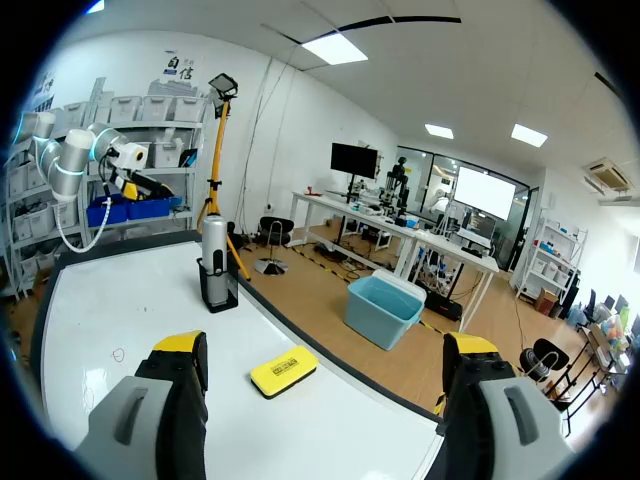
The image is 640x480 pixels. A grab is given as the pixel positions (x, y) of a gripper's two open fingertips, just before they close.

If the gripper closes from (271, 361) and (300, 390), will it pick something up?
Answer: Yes

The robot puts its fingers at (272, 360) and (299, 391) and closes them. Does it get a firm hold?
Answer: Yes

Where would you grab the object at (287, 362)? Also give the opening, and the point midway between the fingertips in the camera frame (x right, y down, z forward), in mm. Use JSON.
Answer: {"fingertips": [[272, 358], [304, 390]], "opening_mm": 82, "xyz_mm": [-60, 208, 290]}

